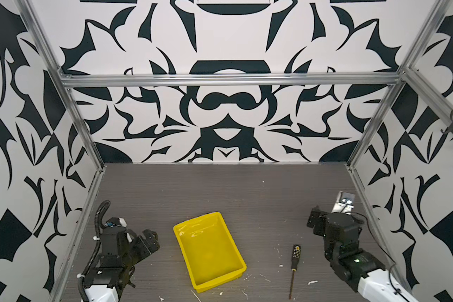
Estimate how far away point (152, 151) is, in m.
1.237
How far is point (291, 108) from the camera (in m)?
1.070
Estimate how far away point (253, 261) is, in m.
0.943
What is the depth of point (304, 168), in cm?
125.5
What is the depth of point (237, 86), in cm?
100.2
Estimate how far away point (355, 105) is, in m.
1.054
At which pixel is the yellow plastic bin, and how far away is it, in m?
(211, 256), 0.955 m
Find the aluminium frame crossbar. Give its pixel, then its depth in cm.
(61, 80), 93.5 cm
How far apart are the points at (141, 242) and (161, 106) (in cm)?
56.6
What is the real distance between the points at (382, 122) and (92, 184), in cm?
127.3
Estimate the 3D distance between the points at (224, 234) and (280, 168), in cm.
51.2
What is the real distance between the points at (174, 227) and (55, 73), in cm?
67.1
